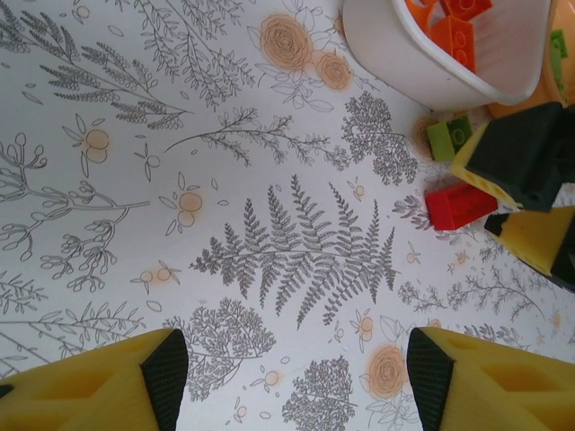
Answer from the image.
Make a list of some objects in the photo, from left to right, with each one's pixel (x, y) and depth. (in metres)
white plastic bowl: [511, 37], 0.301 m
green toy block: [555, 53], 0.365 m
green toy block: [557, 35], 0.367 m

